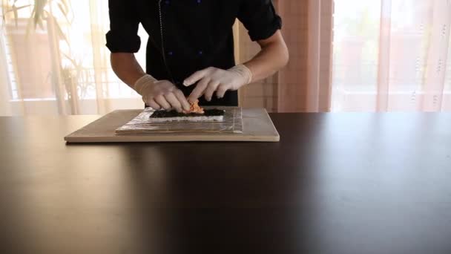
### what's the real distance the plastic wrap at (184, 127) to the white latex glove at (217, 81)
About 7.9 inches

### How much distance separates the camera from the nori sheet?
About 41.3 inches

### Could you estimate how far the plastic wrap is from the camera?
About 38.2 inches

### How far is the nori sheet at (190, 114) located from the point at (171, 62)?
About 14.4 inches

### Calculate the distance from the point at (114, 26) to the point at (204, 12).
About 10.3 inches

